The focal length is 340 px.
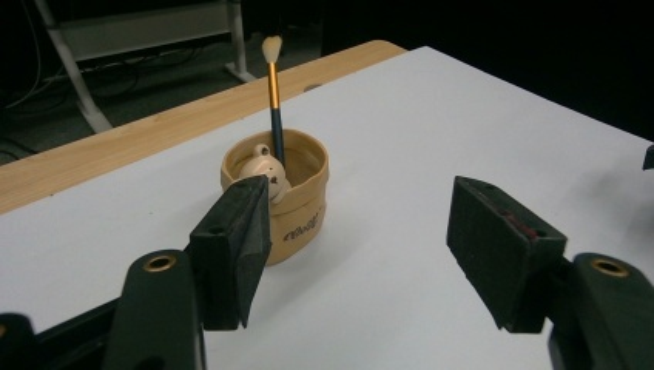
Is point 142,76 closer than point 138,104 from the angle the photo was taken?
No

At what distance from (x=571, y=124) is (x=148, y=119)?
56.9 centimetres

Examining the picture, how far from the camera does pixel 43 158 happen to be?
0.36 m

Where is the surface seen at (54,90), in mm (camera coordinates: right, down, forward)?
(-1363, -476, 1665)

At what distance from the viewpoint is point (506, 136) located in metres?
0.43

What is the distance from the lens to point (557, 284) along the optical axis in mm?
68

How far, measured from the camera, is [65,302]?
23.0cm

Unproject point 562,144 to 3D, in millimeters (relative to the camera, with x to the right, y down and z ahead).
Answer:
(304, -52, 426)

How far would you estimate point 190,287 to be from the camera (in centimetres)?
6.1

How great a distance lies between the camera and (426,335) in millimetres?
237

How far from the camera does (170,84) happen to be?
177.9cm

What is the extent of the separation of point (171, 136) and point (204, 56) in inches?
74.37

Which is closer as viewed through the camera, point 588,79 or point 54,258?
point 54,258

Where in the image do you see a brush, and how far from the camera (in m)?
(275, 100), 0.250 m

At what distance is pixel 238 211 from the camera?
0.08 metres

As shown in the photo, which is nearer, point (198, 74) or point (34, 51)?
point (34, 51)

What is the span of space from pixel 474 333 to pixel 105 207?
12.64 inches

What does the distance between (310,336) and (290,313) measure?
0.86 inches
